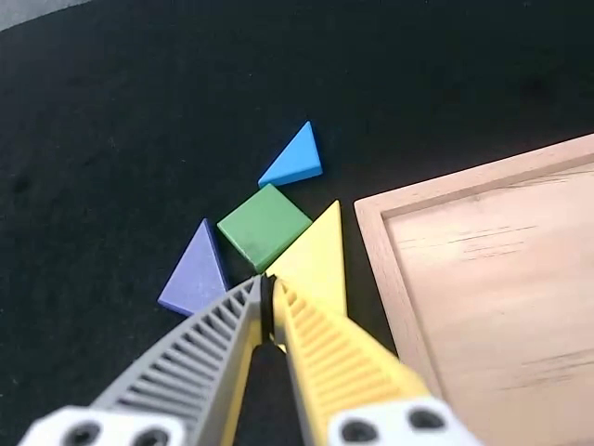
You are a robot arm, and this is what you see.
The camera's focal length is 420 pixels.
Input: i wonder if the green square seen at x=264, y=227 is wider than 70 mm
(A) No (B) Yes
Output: A
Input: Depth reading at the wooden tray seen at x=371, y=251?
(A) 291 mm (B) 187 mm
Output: B
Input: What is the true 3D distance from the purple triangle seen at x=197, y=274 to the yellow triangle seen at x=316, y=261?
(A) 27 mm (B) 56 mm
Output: B
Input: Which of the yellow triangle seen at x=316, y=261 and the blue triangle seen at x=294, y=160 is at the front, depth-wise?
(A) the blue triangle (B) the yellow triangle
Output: B
